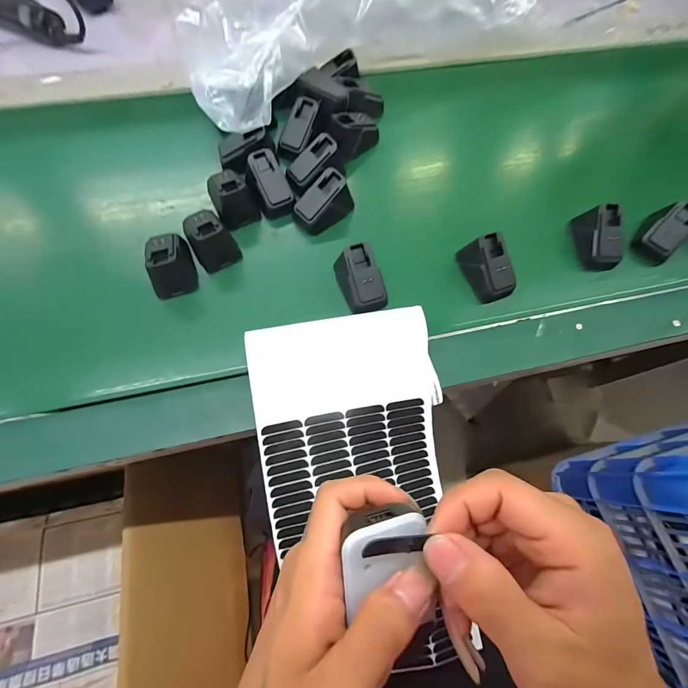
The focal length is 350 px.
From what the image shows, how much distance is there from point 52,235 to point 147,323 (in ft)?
2.020

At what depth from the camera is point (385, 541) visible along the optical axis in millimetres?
150

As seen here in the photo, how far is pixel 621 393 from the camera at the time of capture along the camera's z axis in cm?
108.9

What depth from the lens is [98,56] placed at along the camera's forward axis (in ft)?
1.670

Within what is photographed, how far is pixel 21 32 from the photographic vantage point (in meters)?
0.462

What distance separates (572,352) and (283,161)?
407 millimetres

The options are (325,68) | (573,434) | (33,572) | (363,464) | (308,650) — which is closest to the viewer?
(308,650)

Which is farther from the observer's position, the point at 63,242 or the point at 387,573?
the point at 63,242

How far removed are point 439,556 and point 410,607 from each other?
1.08 inches

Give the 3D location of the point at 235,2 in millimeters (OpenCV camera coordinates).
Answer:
(-127, -400, 414)

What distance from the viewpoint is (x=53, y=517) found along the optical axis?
648mm

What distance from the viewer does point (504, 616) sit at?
0.137 meters

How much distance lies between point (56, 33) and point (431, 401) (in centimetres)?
66.0

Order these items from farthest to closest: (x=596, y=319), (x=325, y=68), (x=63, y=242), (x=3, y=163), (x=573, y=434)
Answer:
(x=63, y=242) > (x=3, y=163) > (x=573, y=434) > (x=325, y=68) > (x=596, y=319)

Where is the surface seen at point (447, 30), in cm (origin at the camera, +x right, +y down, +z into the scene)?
(14.2, -43.2, 48.7)

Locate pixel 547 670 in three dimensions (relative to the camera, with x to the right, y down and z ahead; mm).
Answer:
(76, 122, 132)

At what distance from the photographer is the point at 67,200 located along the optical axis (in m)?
1.645

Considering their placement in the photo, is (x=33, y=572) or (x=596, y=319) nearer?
(x=596, y=319)

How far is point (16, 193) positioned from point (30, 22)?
4.817ft

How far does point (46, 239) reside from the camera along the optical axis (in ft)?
5.563

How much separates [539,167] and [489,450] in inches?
33.51

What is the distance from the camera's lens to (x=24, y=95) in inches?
17.63
